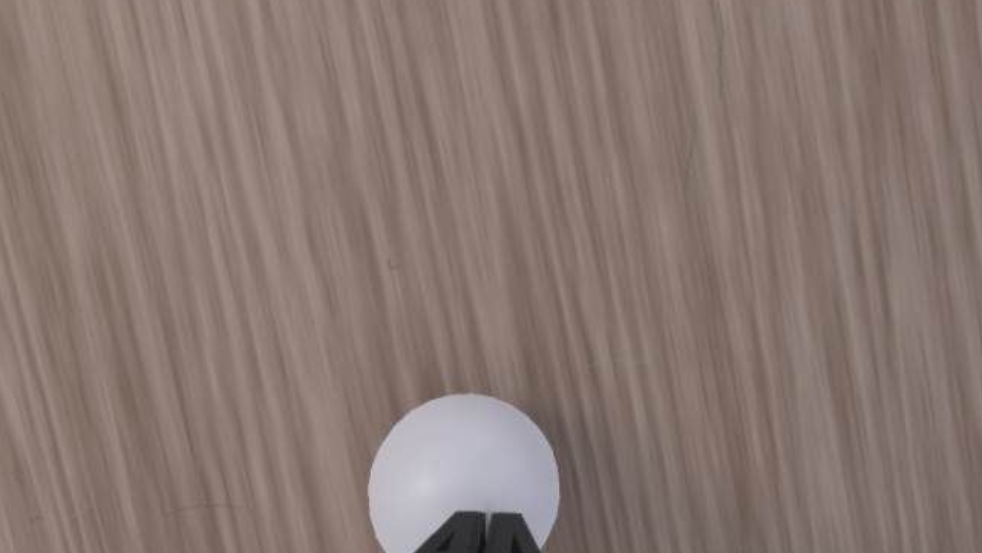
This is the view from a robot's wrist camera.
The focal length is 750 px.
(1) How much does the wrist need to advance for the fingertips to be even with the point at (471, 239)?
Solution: ~0.043 m.
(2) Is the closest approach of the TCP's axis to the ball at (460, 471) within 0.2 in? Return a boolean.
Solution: False
